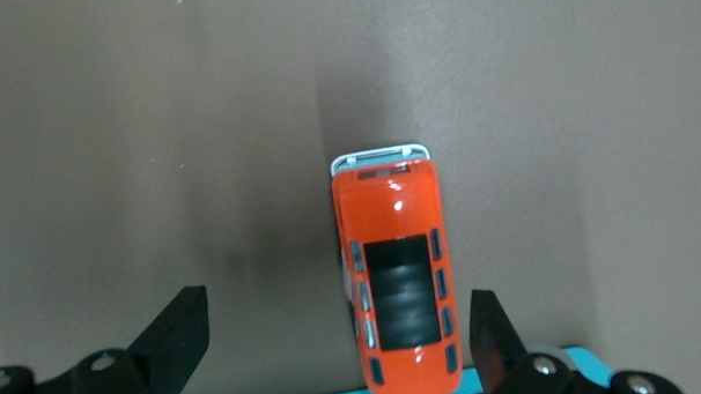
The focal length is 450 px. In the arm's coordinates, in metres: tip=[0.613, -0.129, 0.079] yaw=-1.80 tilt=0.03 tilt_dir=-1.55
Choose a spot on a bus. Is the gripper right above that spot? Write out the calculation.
Bus: at (397, 292)
Where the gripper would land: (345, 266)
Error right in the image ~ 0.022 m
Error up in the image ~ -0.009 m
Image right, in the arm's axes = (cos(yaw), sin(yaw)) = (cos(-1.80), sin(-1.80)) = (-0.227, -0.974)
Image up, in the arm's axes = (-sin(yaw), cos(yaw)) = (0.974, -0.227)
Move = error right * image right + error up * image up = 0.022 * (-0.227, -0.974) + (-0.009) * (0.974, -0.227) = (-0.014, -0.019) m
Target = tip + move = (0.613, -0.129) + (-0.014, -0.019) = (0.599, -0.148) m
Distance to move = sqrt((-0.014)**2 + (-0.019)**2) = 0.024 m
Lined up (within 0.02 m)? 0.024 >= 0.02, so no
